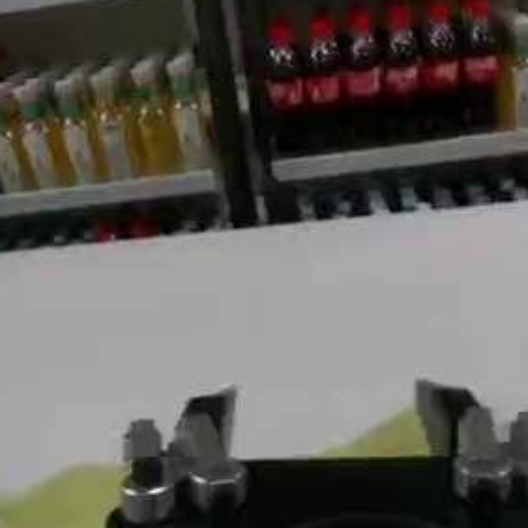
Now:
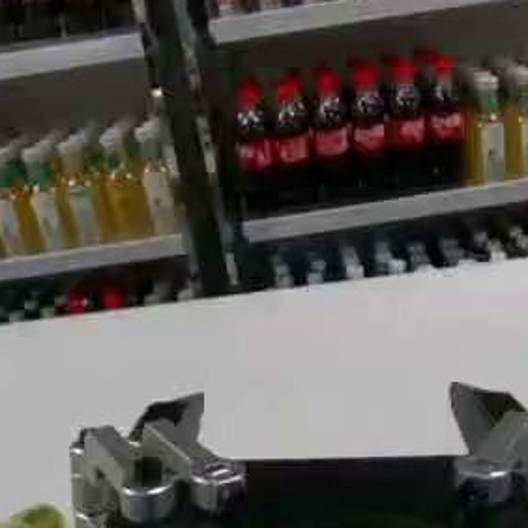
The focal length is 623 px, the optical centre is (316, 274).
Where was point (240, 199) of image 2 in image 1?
[270, 138]
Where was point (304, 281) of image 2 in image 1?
[329, 221]
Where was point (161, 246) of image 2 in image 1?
[191, 182]
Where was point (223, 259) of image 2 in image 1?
[253, 198]
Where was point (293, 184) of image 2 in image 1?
[323, 124]
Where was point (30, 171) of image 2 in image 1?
[62, 103]
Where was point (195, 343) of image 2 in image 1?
[236, 271]
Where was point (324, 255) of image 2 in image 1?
[351, 197]
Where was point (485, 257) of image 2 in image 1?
[512, 204]
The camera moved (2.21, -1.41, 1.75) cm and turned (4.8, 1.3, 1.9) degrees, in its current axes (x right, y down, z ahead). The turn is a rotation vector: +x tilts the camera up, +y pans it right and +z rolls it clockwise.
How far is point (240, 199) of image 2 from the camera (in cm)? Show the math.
Same point in image 1: (270, 138)
Lens distortion: small
Corrected for the turn = (270, 138) rotated by (-4.8, -1.3, -1.9) degrees = (253, 193)
Disparity in x = 253 - 240 = 13 px
Pixels from centre = 253 - 316 = -63 px
Depth = (focal length * move right - pixels from centre * move ahead) / disparity = (623 * 2.21 - (-63) * 1.75) / 13 = (1376.83 - (-110.25)) / 13 = 1487.08 / 13 = 114.4 cm
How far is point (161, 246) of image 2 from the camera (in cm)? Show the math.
Same point in image 1: (191, 182)
Lens distortion: small
Corrected for the turn = (191, 182) rotated by (-4.8, -1.3, -1.9) degrees = (175, 239)
Disparity in x = 175 - 161 = 14 px
Pixels from centre = 175 - 316 = -141 px
Depth = (focal length * move right - pixels from centre * move ahead) / disparity = (623 * 2.21 - (-141) * 1.75) / 14 = (1376.83 - (-246.75)) / 14 = 1623.58 / 14 = 116.0 cm
